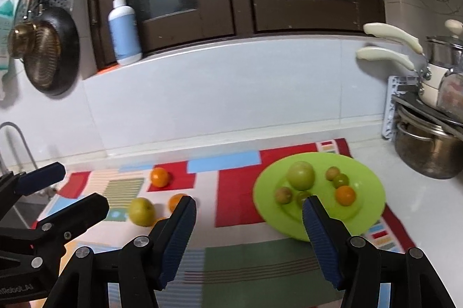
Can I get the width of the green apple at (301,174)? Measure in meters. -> 0.049 m, roughly.
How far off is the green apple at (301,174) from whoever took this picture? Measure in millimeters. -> 345 mm from the camera.
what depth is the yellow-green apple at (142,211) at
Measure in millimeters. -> 301 mm or so.
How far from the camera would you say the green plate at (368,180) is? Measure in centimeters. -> The camera is 33.4 cm from the green plate at (368,180).
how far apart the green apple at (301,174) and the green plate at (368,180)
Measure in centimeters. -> roughly 12.6 cm
